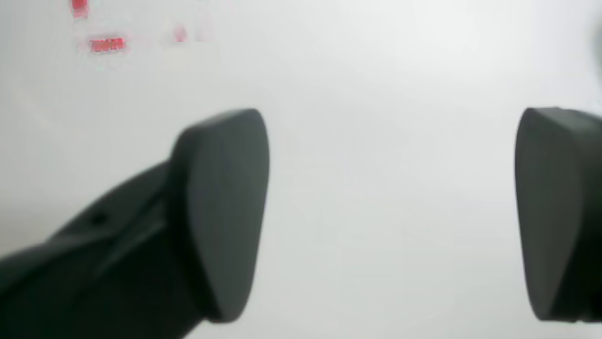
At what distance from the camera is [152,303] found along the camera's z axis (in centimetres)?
8.3

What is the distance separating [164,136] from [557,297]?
0.896 ft

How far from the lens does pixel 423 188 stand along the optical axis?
0.262 metres

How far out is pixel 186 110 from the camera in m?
0.317

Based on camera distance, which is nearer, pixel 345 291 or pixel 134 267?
pixel 134 267

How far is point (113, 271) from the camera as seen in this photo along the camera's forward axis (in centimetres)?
7.5

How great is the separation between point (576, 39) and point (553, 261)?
22.3 centimetres

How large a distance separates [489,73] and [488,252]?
0.326 feet

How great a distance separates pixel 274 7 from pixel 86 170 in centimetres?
14.8

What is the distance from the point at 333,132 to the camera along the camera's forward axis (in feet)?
0.936

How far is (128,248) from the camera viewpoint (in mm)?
77

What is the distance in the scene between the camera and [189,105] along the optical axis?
0.317 m

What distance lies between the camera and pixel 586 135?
0.072m

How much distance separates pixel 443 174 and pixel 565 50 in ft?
0.320

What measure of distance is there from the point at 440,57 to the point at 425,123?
0.134 ft

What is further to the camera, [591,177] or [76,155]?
[76,155]

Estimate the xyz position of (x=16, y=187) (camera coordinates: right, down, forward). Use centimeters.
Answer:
(-16.5, 1.1, 33.6)

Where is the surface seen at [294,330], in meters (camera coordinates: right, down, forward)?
(-0.002, 0.085, 0.269)

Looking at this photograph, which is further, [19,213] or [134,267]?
[19,213]

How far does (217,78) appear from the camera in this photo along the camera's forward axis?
315 mm

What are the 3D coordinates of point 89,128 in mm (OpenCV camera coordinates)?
(-123, -25, 332)
